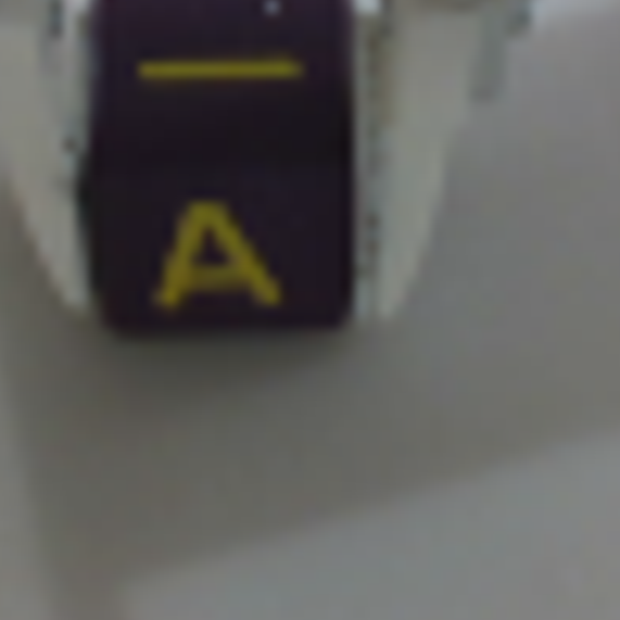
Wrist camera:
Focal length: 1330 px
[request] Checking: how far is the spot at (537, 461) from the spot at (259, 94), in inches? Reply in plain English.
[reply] The distance separating the spot at (537, 461) and the spot at (259, 94) is roughly 2.4 in.
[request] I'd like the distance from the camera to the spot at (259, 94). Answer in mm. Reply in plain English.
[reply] Along the camera's viewing axis, the spot at (259, 94) is 165 mm out.
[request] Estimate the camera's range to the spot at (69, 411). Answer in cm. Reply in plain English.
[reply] Looking through the camera, the spot at (69, 411) is about 17.8 cm away.
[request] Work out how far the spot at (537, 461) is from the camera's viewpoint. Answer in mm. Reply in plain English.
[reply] Looking through the camera, the spot at (537, 461) is about 177 mm away.
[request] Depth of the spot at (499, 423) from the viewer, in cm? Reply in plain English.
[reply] From the lens, the spot at (499, 423) is about 18.0 cm away.
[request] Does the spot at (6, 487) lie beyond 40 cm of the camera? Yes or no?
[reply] No
